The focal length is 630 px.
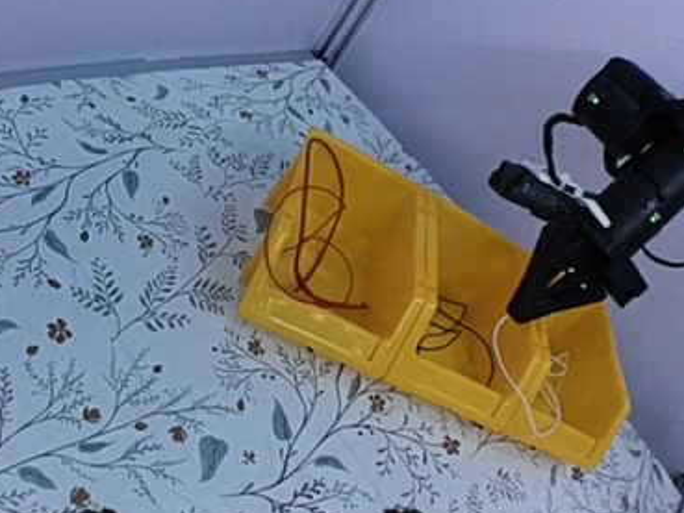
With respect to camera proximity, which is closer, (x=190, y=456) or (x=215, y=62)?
(x=190, y=456)

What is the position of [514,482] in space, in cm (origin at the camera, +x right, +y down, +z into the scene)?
(15.1, 19.3, 50.9)

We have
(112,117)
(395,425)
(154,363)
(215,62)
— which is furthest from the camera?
(215,62)

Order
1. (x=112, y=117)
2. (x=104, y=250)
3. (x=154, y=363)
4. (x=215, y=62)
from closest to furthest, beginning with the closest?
1. (x=154, y=363)
2. (x=104, y=250)
3. (x=112, y=117)
4. (x=215, y=62)

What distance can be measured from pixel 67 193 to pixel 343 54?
50.5cm

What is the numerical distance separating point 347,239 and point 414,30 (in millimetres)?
345

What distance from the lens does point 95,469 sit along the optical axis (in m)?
0.33

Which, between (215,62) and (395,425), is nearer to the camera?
(395,425)

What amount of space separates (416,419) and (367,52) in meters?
0.52

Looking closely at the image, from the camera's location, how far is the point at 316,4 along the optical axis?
2.472 feet

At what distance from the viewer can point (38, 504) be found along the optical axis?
29.9 cm

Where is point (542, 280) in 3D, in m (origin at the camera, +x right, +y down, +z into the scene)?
(0.160, 0.020, 0.489)

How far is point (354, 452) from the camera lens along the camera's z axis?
1.445 feet

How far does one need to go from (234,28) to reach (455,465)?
0.52 metres

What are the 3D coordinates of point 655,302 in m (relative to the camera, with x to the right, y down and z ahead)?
(0.365, 0.057, 0.676)

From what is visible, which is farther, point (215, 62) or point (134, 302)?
point (215, 62)

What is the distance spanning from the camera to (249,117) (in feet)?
2.06

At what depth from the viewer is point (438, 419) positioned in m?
0.51

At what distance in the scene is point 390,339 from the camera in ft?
1.49

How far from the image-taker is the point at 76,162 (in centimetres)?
46.4

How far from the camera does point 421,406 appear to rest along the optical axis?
1.662 feet

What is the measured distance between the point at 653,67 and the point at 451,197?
0.995 feet

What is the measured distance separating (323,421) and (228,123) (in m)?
0.31
